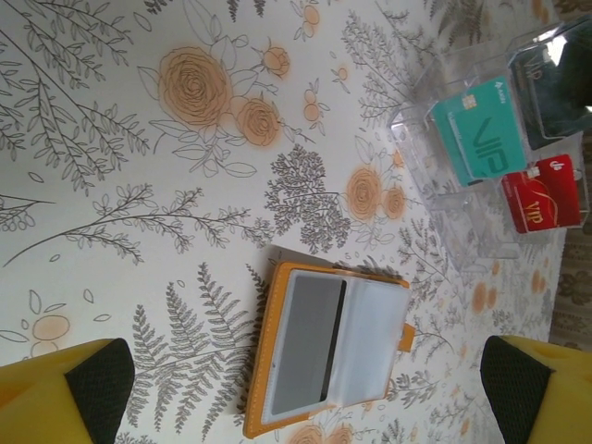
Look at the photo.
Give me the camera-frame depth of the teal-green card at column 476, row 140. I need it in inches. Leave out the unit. 11.7
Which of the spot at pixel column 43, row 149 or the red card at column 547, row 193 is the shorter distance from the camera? spot at pixel column 43, row 149
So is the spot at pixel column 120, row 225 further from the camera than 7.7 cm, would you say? yes
